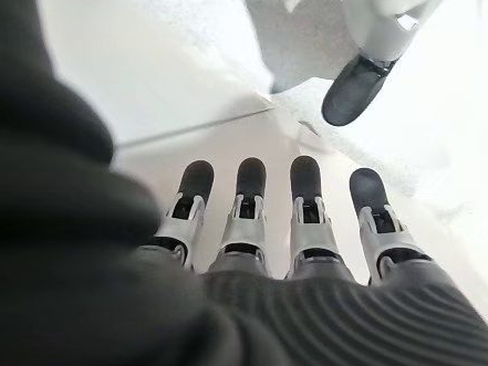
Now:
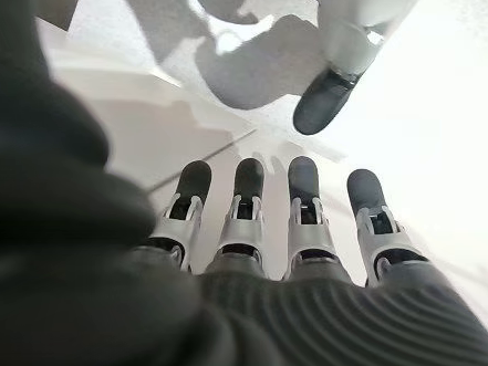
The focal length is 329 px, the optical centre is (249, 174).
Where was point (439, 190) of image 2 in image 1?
[456, 206]
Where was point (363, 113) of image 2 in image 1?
[391, 110]
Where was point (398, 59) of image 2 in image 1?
[441, 58]
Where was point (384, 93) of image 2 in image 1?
[418, 93]
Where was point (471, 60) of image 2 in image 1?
out of view
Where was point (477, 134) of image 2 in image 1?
out of view
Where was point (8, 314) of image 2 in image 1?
on the gripper
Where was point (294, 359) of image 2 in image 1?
on the gripper
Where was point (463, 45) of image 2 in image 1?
out of view
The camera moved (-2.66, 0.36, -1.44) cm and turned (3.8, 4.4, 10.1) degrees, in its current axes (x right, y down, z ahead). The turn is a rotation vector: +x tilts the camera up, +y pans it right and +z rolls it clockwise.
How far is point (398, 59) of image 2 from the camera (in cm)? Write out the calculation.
In image 1: (441, 58)
Lens distortion: small
With the camera's turn undone = (441, 58) rotated by (-3.8, -4.4, -10.1) degrees = (385, 58)
Disparity in x = 385 − 398 = -13 px
Pixels from centre = 385 − 249 = 136 px
Depth = (focal length × move right − pixels from centre × move ahead) / disparity = (329 × (-2.66) − 136 × (-1.44)) / (-13) = (-875.14 − (-195.84)) / (-13) = -679.3 / (-13) = 52.3 cm
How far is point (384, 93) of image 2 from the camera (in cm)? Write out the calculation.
In image 1: (418, 93)
Lens distortion: small
With the camera's turn undone = (418, 93) rotated by (-3.8, -4.4, -10.1) degrees = (371, 93)
Disparity in x = 371 − 384 = -13 px
Pixels from centre = 371 − 249 = 122 px
Depth = (focal length × move right − pixels from centre × move ahead) / disparity = (329 × (-2.66) − 122 × (-1.44)) / (-13) = (-875.14 − (-175.68)) / (-13) = -699.46 / (-13) = 53.8 cm
